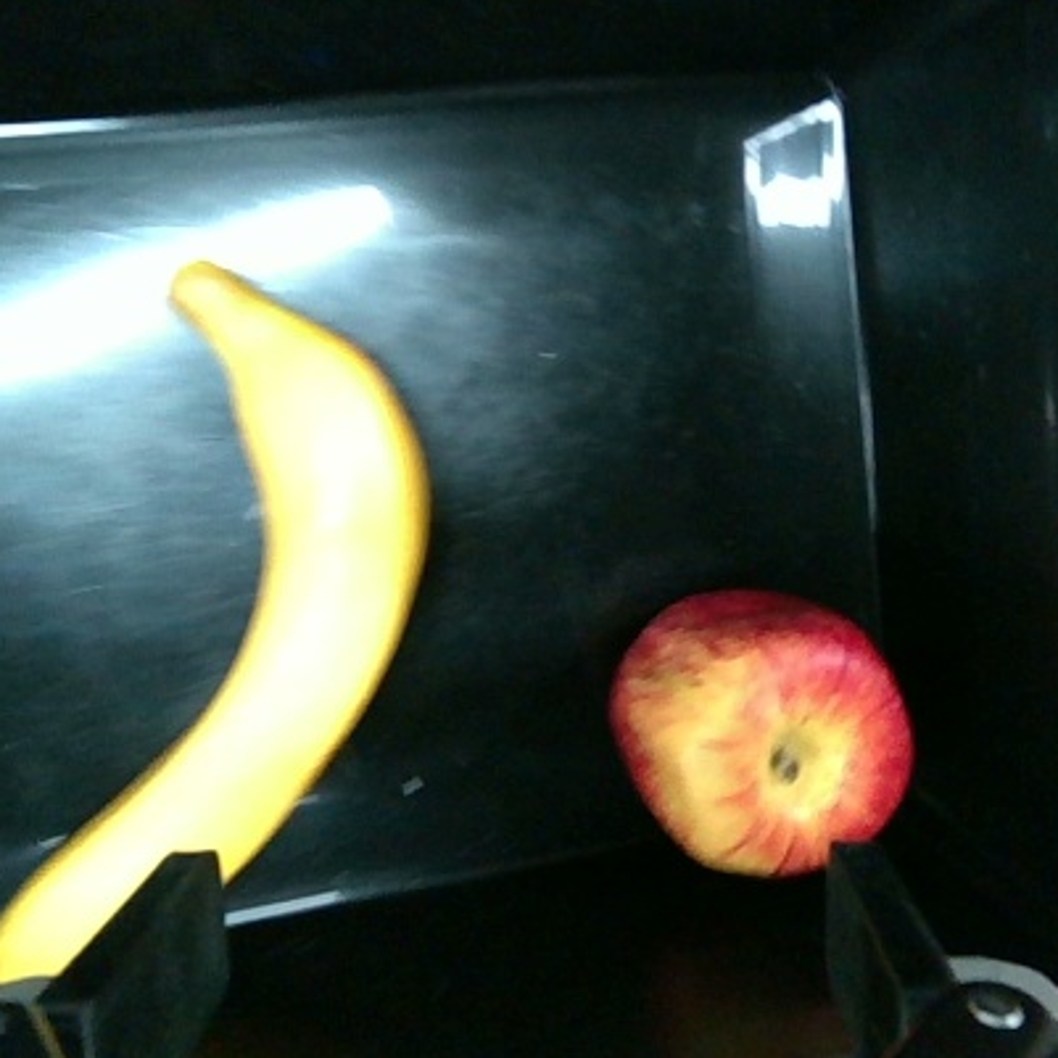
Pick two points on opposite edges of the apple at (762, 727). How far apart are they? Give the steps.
Physical size ≈ 7.0 cm
Endpoints: (637, 790), (887, 665)
Size in the image = √((887 - 637)² + (790 - 665)²) = 280 px
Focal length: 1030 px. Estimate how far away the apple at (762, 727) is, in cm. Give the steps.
Depth = focal length · physical size / size in the image = 1030 · 7.0 / 280 = 25.8 cm
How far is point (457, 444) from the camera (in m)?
0.282
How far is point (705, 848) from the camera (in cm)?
24.5
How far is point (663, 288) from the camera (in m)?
0.288
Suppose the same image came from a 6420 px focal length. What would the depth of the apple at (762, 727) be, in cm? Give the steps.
Depth = focal length · physical size / size in the image = 6420 · 7.0 / 280 = 160.5 cm
